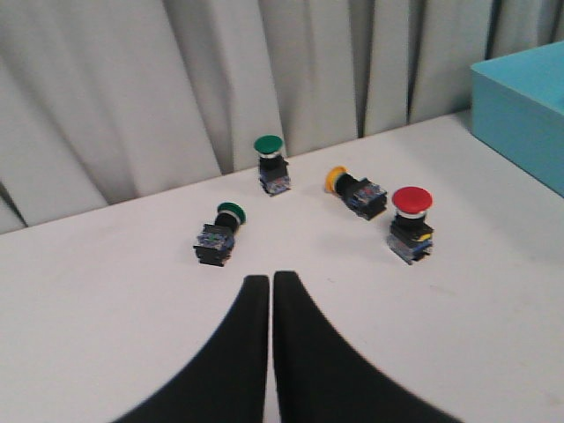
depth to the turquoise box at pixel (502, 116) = 22 inches
